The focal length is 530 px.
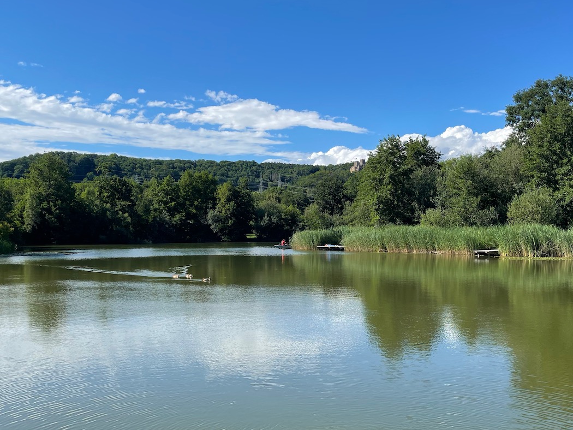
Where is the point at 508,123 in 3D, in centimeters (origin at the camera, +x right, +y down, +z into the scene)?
(2150, -882, 5051)

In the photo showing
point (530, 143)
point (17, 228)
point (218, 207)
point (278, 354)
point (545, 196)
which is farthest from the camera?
point (218, 207)

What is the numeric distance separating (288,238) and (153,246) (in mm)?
27223

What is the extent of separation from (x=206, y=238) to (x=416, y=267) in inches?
2244

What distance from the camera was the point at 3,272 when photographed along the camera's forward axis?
23.1 metres

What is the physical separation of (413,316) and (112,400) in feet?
22.8

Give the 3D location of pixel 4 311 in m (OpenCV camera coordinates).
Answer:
(-6.43, 2.21, 12.13)

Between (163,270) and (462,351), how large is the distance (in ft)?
57.6

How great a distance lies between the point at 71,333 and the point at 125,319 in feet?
4.76

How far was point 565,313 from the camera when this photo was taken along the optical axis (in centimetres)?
1113

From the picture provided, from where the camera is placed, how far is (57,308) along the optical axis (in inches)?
499

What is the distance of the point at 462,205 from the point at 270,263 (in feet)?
61.2

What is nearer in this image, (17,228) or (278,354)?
(278,354)

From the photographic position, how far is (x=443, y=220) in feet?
135

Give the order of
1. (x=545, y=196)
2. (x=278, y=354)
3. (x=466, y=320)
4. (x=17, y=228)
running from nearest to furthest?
(x=278, y=354) < (x=466, y=320) < (x=545, y=196) < (x=17, y=228)

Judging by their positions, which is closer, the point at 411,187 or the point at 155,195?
the point at 411,187

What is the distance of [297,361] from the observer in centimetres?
754

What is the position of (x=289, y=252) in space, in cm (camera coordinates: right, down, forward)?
(27, 312, 4385)

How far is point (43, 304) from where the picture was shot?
13.3 metres

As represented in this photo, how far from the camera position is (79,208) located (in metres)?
63.8

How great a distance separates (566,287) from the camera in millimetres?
15816

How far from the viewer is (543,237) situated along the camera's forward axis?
28.9m
